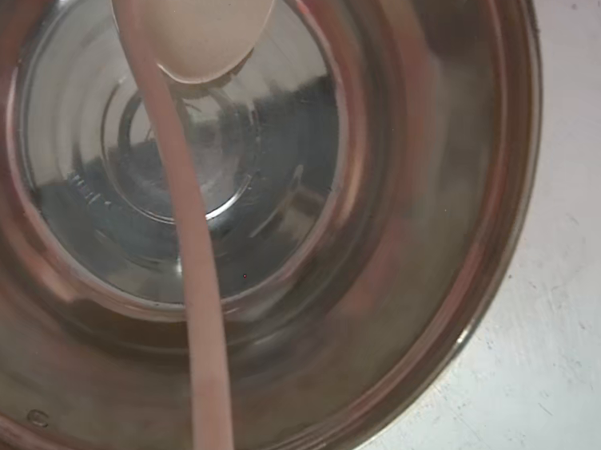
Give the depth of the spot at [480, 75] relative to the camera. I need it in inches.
9.1 in.

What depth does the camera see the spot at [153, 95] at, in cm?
16.3 cm.

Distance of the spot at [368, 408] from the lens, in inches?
8.7 in.

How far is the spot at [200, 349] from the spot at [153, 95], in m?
0.089 m.

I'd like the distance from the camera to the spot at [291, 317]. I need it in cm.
29.4 cm.

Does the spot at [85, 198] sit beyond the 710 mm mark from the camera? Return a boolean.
False

